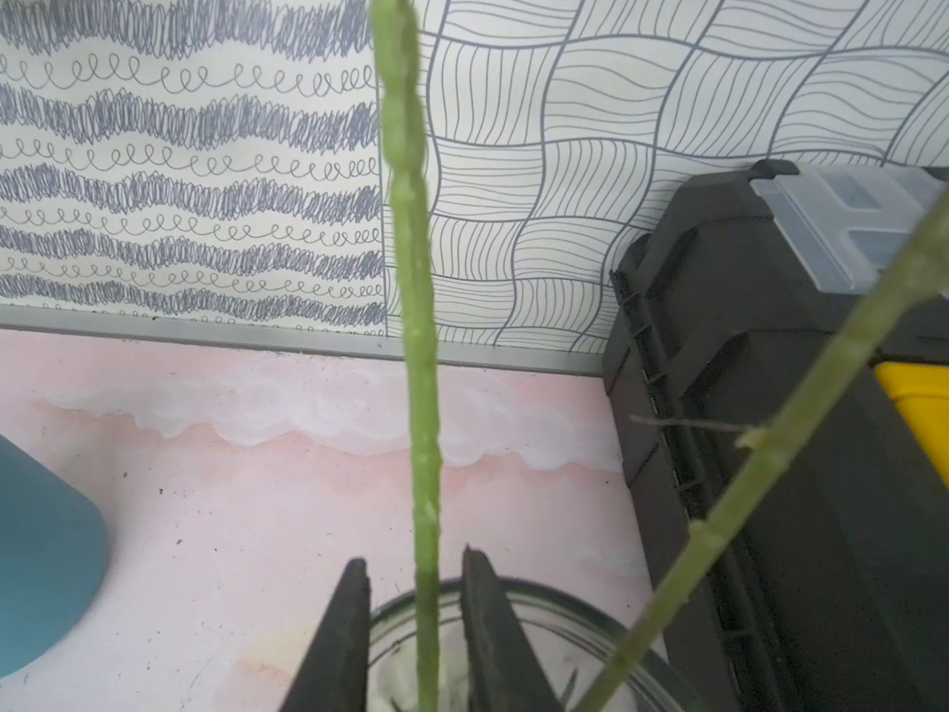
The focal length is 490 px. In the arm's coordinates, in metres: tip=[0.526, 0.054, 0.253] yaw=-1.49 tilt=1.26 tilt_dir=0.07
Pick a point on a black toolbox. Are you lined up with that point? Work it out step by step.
Black toolbox: at (857, 632)
Where the gripper would land if it went straight down: (410, 610)
Offset right in the picture ~ 0.147 m
Offset up in the picture ~ 0.012 m, after correcting for the viewing angle (in raw pixels, the point is below the landing spot)
Picture right, in the arm's axes = (cos(yaw), sin(yaw)) = (cos(-1.49), sin(-1.49)) = (0.081, -0.997)
Picture up, in the arm's axes = (-sin(yaw), cos(yaw)) = (0.997, 0.081)
Move = offset right * picture right + offset up * picture up = 0.147 * (0.081, -0.997) + 0.012 * (0.997, 0.081) = (0.024, -0.146) m
Target = tip + move = (0.526, 0.054) + (0.024, -0.146) = (0.550, -0.092) m
Length of the move = sqrt(0.024**2 + (-0.146)**2) = 0.148 m
Lined up (within 0.02 m)? 0.148 >= 0.02, so no
